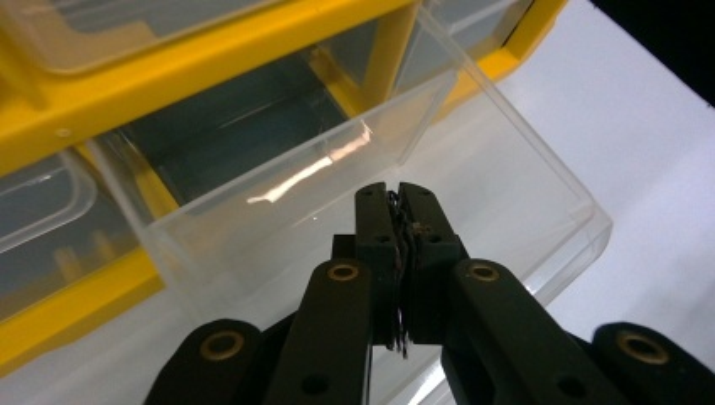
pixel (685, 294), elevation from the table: 0.0 cm
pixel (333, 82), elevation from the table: 2.6 cm
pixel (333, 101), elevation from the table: 1.8 cm
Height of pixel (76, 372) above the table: 0.0 cm
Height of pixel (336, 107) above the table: 1.7 cm
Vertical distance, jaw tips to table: 9.1 cm
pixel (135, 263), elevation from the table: 2.4 cm
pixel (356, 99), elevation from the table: 2.9 cm
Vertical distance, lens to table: 19.6 cm
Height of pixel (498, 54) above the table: 2.1 cm
